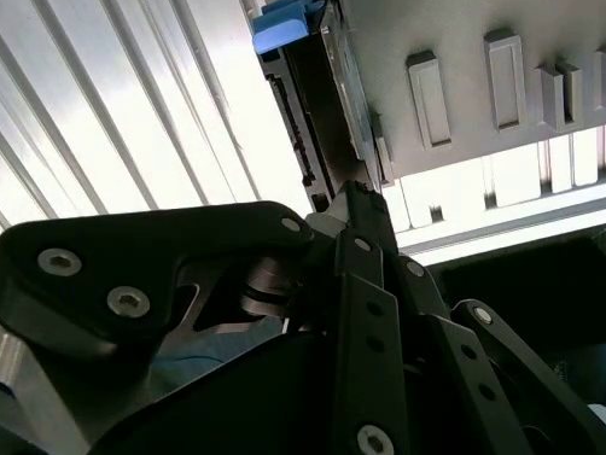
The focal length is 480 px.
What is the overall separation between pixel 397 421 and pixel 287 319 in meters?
0.047

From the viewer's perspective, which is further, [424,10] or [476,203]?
[476,203]

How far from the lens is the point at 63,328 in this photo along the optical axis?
0.232 feet

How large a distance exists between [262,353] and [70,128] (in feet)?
1.011

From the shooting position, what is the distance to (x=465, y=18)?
0.903ft

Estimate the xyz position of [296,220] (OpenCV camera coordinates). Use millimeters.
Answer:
(-1, -2, 117)

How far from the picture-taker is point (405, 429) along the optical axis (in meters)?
0.068

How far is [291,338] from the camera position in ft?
0.287

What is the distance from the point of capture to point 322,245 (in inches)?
4.76

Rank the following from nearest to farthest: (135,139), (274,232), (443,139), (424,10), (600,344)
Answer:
(274,232), (424,10), (443,139), (135,139), (600,344)

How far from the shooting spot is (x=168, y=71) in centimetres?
31.2

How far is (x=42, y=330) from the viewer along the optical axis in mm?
72

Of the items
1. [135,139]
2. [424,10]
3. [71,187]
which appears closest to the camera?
[424,10]

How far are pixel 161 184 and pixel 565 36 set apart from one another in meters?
0.280

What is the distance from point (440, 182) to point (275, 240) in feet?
0.837

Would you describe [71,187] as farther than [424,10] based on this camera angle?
Yes

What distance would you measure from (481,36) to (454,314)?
0.220 m

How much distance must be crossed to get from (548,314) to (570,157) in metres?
0.869

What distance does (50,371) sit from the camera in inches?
2.83

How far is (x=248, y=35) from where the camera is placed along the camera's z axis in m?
0.297

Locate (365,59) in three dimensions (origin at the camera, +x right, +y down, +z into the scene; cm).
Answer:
(3.8, -10.1, 29.0)

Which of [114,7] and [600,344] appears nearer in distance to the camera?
[114,7]

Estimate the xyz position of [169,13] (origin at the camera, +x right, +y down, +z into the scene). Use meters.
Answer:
(-0.080, -0.128, 0.294)
